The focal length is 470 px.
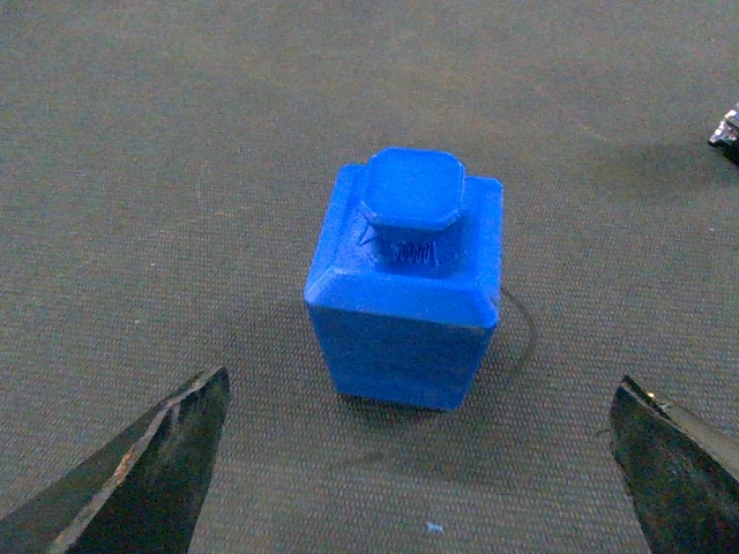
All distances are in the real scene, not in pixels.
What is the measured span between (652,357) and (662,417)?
0.363 ft

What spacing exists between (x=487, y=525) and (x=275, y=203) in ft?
0.531

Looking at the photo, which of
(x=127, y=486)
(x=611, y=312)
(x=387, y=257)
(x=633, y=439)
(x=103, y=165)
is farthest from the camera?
(x=103, y=165)

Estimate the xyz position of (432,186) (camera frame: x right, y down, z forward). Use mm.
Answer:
(12, -24, 108)

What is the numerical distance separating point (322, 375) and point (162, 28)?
27.5 cm

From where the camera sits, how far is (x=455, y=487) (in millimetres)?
156

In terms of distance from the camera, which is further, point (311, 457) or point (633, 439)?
point (311, 457)

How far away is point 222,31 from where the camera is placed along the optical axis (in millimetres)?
306

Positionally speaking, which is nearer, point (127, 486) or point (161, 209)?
point (127, 486)

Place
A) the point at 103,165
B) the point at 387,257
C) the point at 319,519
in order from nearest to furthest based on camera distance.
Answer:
the point at 387,257
the point at 319,519
the point at 103,165

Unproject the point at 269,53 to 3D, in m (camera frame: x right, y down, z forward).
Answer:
(-0.070, -0.149, 0.293)

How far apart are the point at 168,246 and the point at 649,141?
0.247 m

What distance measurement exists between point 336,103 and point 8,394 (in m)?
0.205

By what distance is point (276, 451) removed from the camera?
0.534 feet

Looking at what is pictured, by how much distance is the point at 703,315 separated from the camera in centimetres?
19.0

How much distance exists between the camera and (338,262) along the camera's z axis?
11.3 centimetres

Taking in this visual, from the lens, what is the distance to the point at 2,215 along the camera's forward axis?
0.221 m

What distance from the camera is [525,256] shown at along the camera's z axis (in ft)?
0.672

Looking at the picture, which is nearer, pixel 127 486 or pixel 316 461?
pixel 127 486

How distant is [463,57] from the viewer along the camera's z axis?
0.289 meters

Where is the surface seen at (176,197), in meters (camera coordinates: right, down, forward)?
(-0.100, -0.044, 0.226)

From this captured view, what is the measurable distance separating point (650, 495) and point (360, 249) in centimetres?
7.8

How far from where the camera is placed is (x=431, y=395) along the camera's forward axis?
0.519ft
